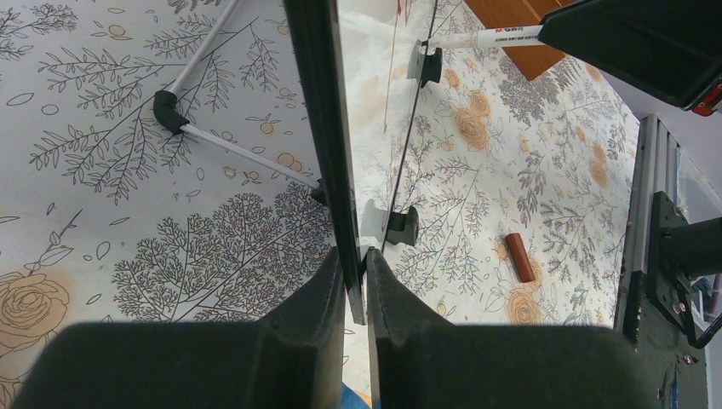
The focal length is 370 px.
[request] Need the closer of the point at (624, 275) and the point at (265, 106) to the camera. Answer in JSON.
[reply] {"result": "point at (265, 106)"}
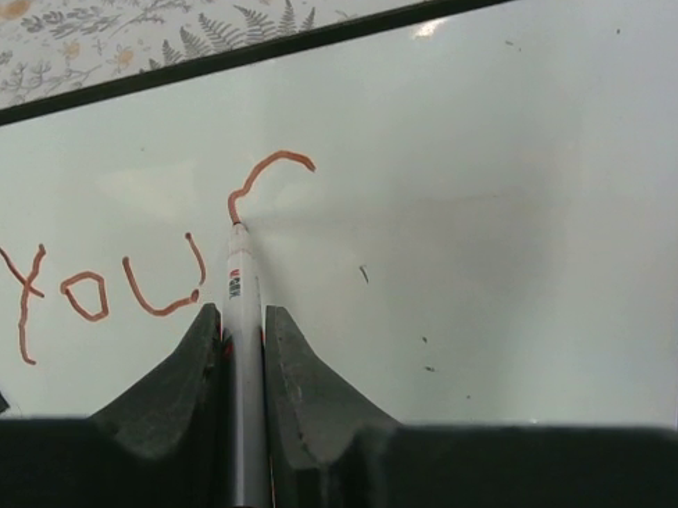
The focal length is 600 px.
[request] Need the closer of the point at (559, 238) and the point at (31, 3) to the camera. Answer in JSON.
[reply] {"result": "point at (559, 238)"}
